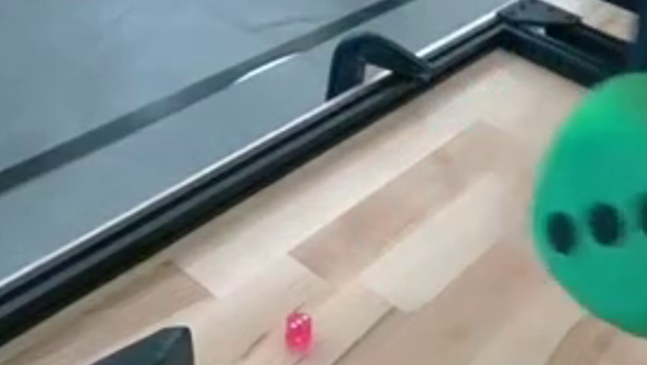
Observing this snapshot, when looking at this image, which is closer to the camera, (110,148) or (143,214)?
(143,214)

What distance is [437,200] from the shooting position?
0.518 meters

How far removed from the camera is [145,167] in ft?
6.210

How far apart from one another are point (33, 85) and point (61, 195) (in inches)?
19.70

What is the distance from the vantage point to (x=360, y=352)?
410 mm

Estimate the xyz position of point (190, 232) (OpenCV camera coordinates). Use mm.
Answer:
(-82, 32, 473)

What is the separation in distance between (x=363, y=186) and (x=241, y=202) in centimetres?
8.5

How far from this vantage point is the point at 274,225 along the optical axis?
48.4 cm

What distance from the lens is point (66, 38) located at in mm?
2349

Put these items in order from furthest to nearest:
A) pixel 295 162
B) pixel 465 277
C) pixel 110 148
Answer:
pixel 110 148, pixel 295 162, pixel 465 277

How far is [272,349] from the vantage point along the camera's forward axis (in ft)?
1.336

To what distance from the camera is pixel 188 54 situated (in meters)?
2.337

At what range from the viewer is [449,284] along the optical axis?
1.495 feet

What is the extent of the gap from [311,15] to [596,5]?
6.308ft

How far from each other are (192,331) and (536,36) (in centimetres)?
43.7

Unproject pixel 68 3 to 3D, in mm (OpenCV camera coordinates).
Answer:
(-820, -575, 2525)

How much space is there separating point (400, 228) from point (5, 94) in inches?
73.11

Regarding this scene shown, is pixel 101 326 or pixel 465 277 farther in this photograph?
pixel 465 277

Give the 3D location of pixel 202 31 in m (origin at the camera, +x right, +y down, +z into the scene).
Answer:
(-0.383, -0.477, 2.465)

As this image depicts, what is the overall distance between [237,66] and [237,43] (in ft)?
0.451

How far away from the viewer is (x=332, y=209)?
50.1 centimetres

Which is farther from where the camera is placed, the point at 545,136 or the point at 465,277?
the point at 545,136

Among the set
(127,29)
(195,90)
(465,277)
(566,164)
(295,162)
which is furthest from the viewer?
(127,29)
